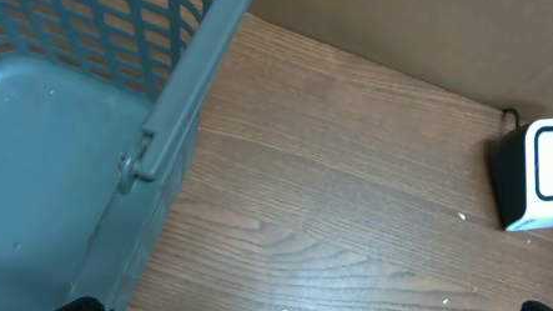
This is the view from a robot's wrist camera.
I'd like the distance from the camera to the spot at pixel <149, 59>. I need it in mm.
375 mm
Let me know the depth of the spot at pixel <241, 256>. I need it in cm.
43.4 cm
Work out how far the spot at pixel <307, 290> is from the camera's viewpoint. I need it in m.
0.429 m
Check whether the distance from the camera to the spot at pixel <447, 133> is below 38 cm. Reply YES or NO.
NO
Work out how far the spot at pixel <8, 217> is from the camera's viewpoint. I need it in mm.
403 mm
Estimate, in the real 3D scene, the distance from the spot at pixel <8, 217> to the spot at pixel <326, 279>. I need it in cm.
32.4 cm
